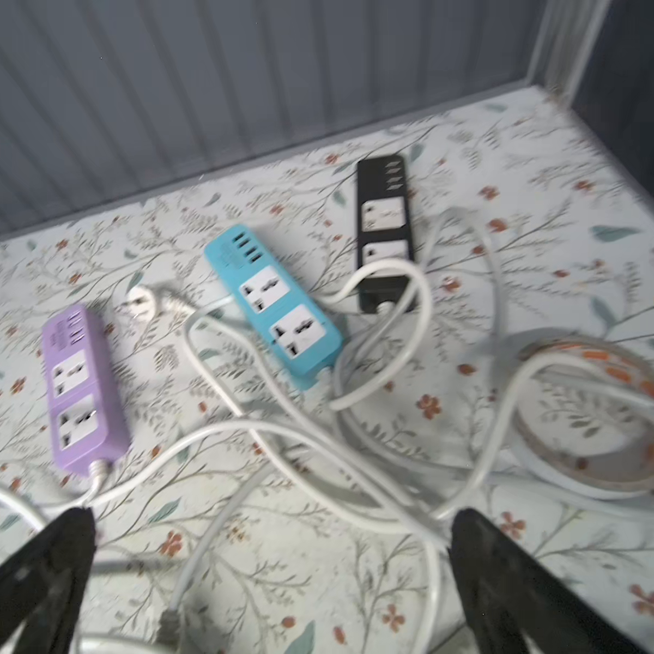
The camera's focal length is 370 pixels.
1. How long is a straight line from the fingertips to the tape roll seen at (601, 413)?
(1) 0.531 m
(2) 1.099 m
(3) 0.257 m
(3) 0.257 m
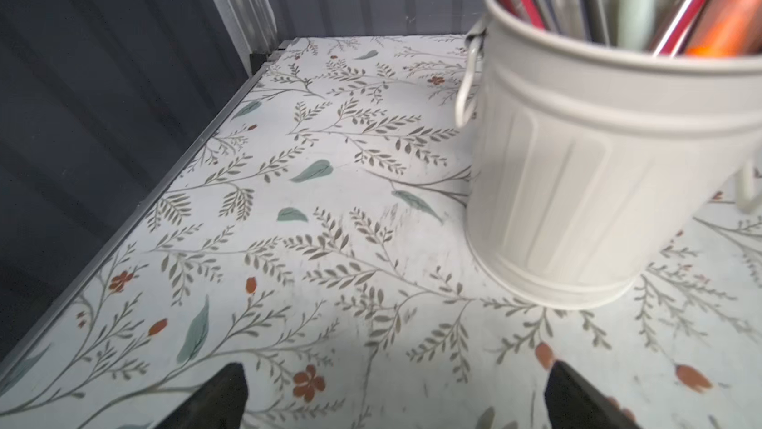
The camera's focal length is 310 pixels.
2. How long is a straight line from the fingertips to the pen bucket seen at (595, 169)?
(1) 0.181 m
(2) 0.084 m
(2) 0.084 m
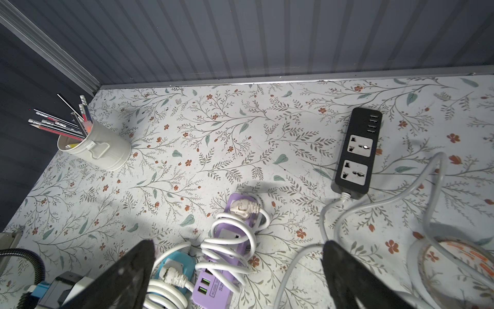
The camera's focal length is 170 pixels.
3. How long is a straight line from the fingertips to the black power strip?
(1) 0.196 m
(2) 0.297 m
(2) 0.297 m
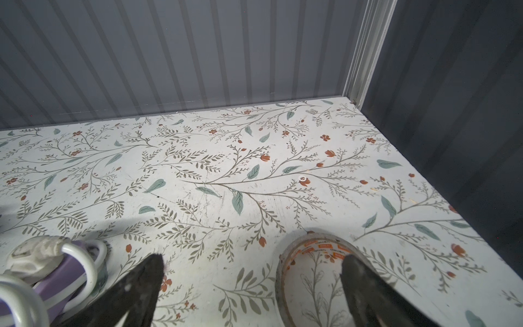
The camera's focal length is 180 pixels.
4. How long is a straight line from the fingertips to the purple strip seen at (65, 280)?
(1) 0.184 m
(2) 0.099 m
(3) 0.342 m
(1) 0.184 m
